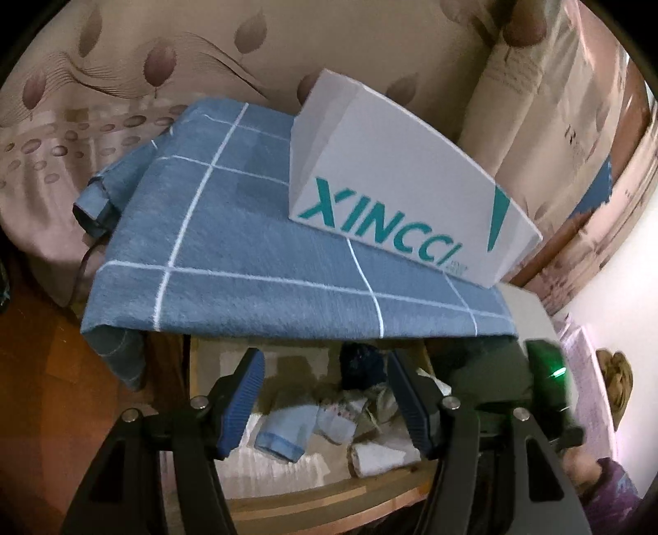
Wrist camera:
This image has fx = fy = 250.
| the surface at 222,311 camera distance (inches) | 5 |
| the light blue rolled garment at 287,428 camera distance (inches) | 10 |
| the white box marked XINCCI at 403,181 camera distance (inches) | 7 |
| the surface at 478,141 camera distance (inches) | 13 |
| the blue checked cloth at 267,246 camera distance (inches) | 6 |
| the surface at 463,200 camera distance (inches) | 7 |
